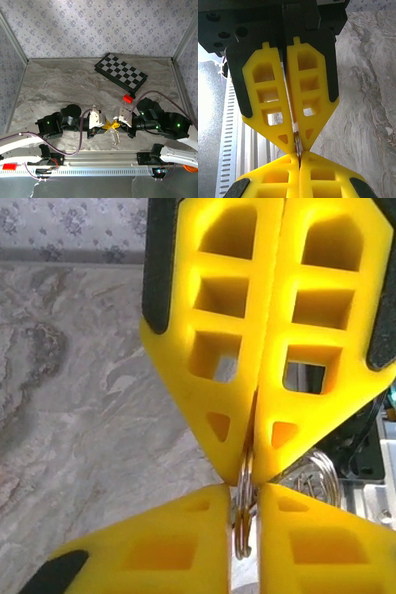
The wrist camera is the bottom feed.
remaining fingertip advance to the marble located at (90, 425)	0.30m
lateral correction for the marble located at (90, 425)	left
